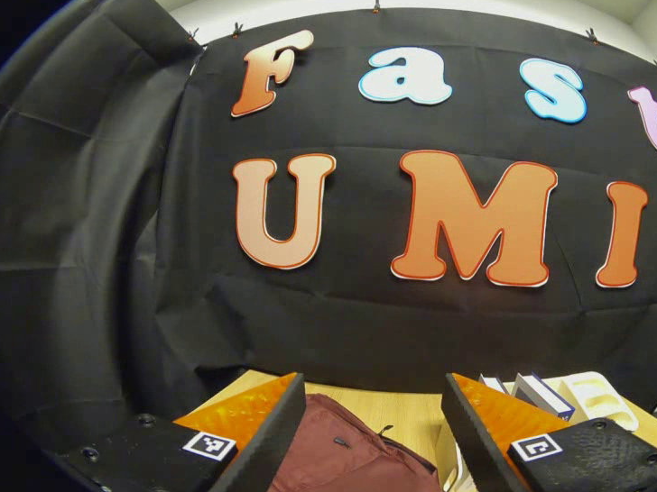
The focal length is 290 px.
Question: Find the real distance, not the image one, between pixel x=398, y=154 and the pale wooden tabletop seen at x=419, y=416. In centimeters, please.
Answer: roughly 75 centimeters

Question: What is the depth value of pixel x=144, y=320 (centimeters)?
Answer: Looks like 71 centimeters.

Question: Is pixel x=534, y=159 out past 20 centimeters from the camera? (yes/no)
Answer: yes

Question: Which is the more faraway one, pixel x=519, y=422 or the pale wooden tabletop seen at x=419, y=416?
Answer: The pale wooden tabletop seen at x=419, y=416, I'd say.

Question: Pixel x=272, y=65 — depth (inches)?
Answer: The depth is 29 inches.

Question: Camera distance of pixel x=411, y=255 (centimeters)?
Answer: That's 63 centimeters.

